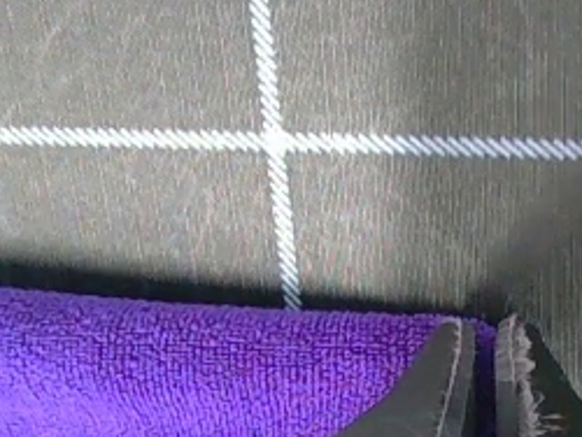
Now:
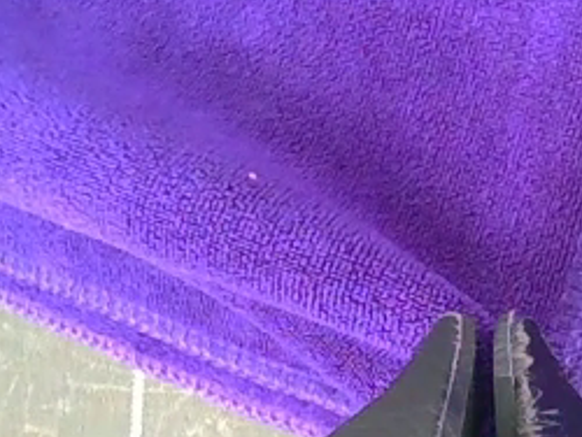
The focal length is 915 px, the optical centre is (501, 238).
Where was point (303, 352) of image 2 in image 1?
out of view
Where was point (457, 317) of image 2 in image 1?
moved
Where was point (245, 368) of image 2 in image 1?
out of view
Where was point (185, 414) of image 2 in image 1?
out of view
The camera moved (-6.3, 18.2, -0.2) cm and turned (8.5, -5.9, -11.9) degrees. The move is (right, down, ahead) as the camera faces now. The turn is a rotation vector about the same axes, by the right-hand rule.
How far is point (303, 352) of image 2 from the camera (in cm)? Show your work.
Match in image 1: out of view, so can't triangulate
Depth by eye ≈ 16.1 cm
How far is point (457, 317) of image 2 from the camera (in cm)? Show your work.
Match in image 1: it moved, so can't triangulate
Depth by eye ≈ 14.3 cm
